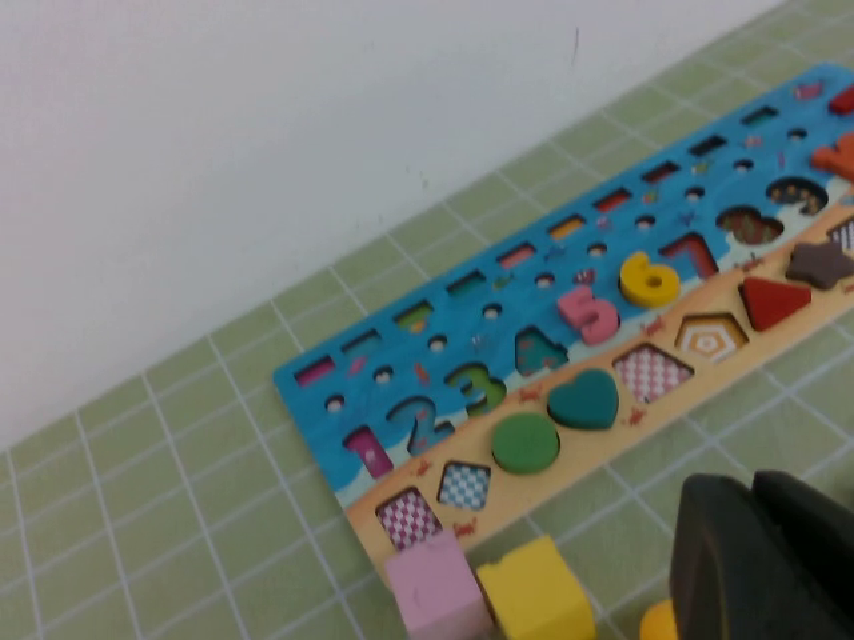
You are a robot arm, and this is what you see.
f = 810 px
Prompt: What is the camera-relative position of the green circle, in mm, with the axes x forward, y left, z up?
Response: (426, -50, -61)

